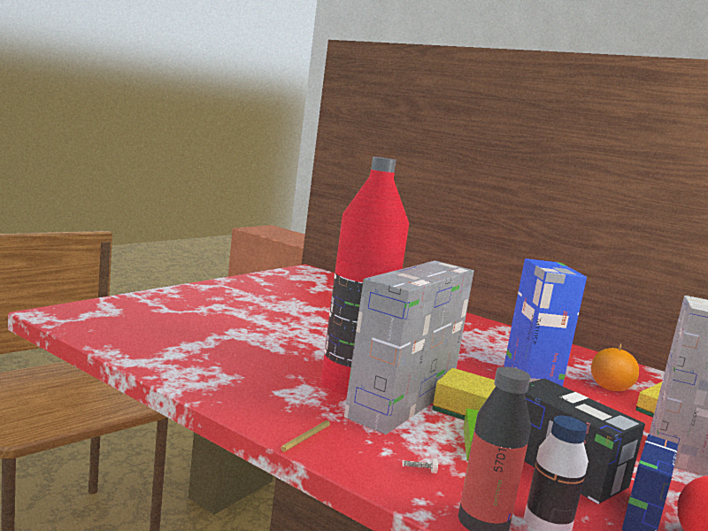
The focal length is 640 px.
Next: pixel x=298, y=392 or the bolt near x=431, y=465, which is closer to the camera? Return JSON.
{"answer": "bolt near x=431, y=465"}
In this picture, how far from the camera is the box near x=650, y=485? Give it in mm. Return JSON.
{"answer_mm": 601}
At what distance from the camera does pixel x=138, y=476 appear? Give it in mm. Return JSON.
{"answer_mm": 2152}
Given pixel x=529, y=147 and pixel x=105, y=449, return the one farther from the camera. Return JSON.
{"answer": "pixel x=105, y=449"}
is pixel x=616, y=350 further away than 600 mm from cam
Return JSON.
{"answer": true}
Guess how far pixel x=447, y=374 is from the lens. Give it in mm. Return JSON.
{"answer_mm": 850}
